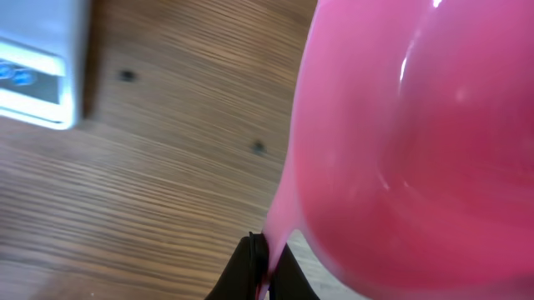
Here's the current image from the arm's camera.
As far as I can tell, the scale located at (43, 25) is 183 mm from the camera.
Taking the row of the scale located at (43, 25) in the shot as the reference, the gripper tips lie below it.
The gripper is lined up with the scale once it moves 151 mm left and 72 mm up.
